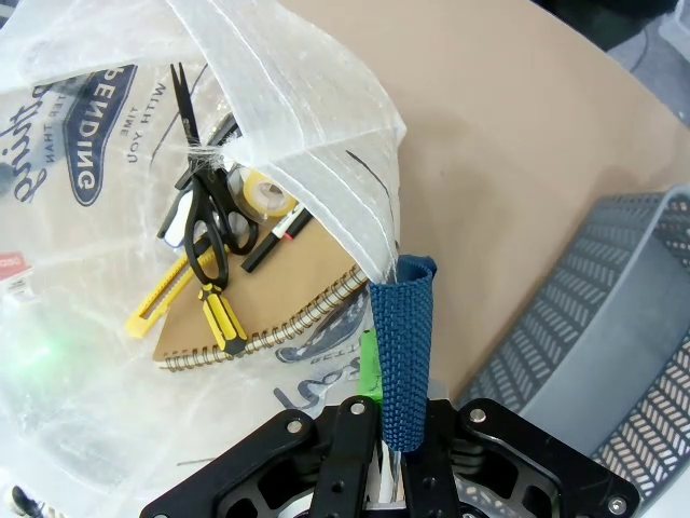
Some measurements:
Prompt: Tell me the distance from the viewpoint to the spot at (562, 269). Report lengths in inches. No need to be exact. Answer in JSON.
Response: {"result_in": 13}

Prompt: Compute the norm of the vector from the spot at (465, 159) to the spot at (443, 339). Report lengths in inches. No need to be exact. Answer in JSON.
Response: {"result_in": 7}

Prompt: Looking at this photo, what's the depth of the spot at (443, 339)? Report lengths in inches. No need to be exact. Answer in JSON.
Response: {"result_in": 15}

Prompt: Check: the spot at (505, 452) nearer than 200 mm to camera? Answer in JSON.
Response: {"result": true}

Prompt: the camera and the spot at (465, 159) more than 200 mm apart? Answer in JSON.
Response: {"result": true}

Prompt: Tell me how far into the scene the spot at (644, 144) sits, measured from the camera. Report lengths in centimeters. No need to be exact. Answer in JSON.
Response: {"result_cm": 31}

